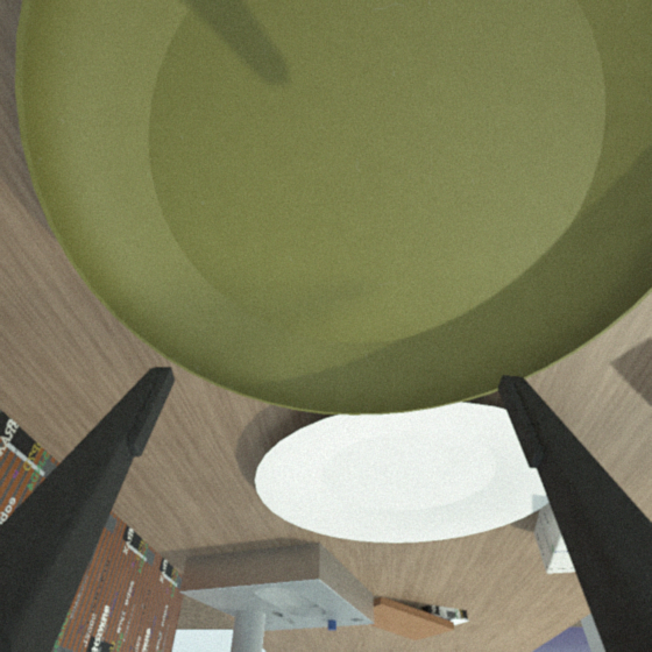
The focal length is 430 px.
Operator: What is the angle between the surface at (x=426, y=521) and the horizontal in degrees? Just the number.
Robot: 15
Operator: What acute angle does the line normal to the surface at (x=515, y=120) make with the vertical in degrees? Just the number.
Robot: 0
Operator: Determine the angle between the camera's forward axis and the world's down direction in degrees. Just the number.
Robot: 45
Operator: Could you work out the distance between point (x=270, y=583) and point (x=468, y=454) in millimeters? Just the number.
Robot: 266
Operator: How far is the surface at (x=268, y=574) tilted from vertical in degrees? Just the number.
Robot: 0
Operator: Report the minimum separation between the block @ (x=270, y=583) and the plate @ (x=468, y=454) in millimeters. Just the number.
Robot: 61
